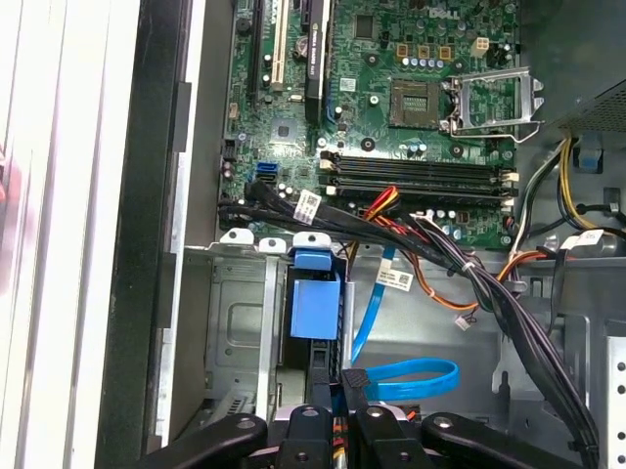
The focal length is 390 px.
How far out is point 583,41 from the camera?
25.9cm

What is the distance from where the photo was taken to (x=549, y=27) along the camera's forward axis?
298 mm

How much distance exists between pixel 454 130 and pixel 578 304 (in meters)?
0.163

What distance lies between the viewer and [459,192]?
31.5 centimetres

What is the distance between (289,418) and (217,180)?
230mm

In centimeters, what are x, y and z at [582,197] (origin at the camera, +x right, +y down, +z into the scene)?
(23.5, -3.5, 33.2)

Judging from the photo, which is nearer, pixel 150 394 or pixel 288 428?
pixel 288 428

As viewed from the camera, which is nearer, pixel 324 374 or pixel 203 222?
pixel 324 374

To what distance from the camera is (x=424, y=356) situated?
32.7 cm

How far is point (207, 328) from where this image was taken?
1.051ft

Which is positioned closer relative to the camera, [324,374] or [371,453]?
[371,453]

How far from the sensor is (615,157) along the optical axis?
0.334 m

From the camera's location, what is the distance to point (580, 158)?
13.12 inches

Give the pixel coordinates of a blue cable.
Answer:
[416, 379]

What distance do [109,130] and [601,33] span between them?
37.7 centimetres

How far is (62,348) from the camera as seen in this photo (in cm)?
32.7

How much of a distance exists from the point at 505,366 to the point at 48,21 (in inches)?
18.82

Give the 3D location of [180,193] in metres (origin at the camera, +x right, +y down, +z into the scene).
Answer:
(-0.056, -0.019, 0.168)
